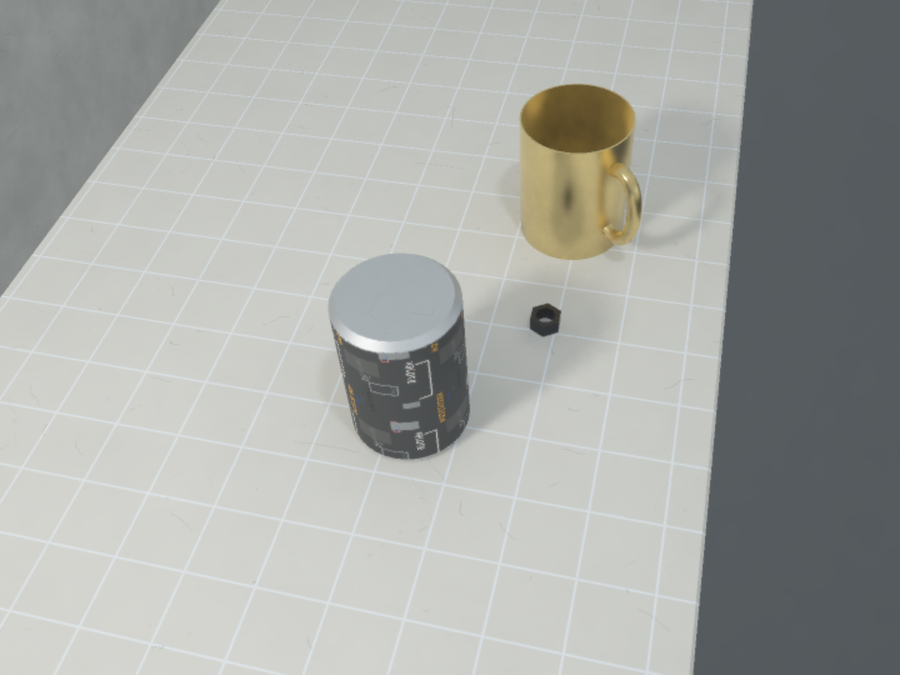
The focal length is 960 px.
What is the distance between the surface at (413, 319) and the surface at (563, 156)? 18 centimeters
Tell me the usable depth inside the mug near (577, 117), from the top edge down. 9 centimeters
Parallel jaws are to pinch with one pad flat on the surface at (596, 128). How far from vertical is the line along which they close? 90 degrees
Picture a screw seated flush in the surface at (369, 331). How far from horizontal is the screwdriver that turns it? 89 degrees
